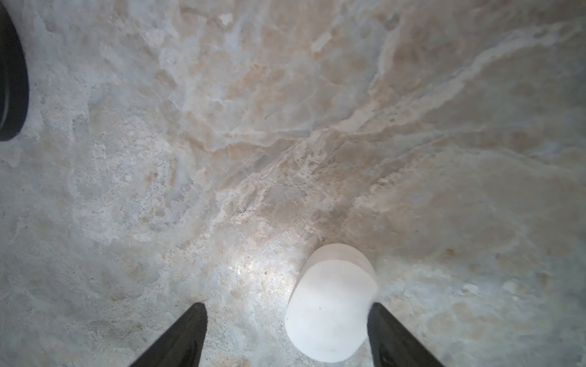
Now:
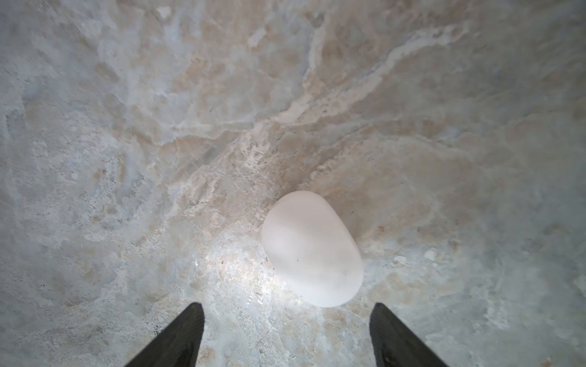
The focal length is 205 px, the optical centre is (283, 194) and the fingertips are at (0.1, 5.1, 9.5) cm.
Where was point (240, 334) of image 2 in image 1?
[279, 349]
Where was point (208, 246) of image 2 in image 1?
[252, 255]
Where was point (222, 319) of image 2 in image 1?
[261, 330]
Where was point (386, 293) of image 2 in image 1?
[451, 324]
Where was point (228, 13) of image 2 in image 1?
[292, 18]
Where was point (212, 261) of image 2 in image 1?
[255, 271]
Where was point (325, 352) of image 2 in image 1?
out of view
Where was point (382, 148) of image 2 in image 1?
[459, 162]
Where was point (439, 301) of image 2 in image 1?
[518, 341]
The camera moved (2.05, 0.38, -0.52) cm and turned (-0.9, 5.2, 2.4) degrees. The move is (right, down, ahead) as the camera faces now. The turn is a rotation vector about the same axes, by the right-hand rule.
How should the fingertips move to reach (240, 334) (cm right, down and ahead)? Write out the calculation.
In image 1: (279, 349)
Lens distortion: small
Corrected for the turn = (279, 349) rotated by (0.9, -5.2, -2.4) degrees = (267, 345)
Shift in x = 267 - 240 = 27 px
Pixels from centre = 267 - 283 = -16 px
Depth = (focal length × move right - pixels from centre × move ahead) / shift = (205 × 2.05 - (-16) × (-0.52)) / 27 = (420.25 - 8.32) / 27 = 411.93 / 27 = 15.3 cm
Right of the camera ≈ -3.2 cm
Down from the camera ≈ 9.7 cm
Offset = (right, down, depth) - fingertips = (-3.2, 9.7, 15.3) - (0.1, 5.1, 9.5) = (-3.3, 4.6, 5.8) cm
Between the fingers? no
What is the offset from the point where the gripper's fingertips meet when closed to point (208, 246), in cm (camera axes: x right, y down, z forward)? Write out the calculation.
In image 1: (252, 255)
Lens distortion: small
Corrected for the turn = (252, 255) rotated by (0.9, -5.2, -2.4) degrees = (235, 254)
Shift in x = 235 - 208 = 27 px
Pixels from centre = 235 - 283 = -48 px
Depth = (focal length × move right - pixels from centre × move ahead) / shift = (205 × 2.05 - (-48) × (-0.52)) / 27 = (420.25 - 24.96) / 27 = 395.29 / 27 = 14.6 cm
Right of the camera ≈ -5.4 cm
Down from the camera ≈ 3.4 cm
Offset = (right, down, depth) - fingertips = (-5.4, 3.4, 14.6) - (0.1, 5.1, 9.5) = (-5.5, -1.7, 5.1) cm
Between the fingers? no
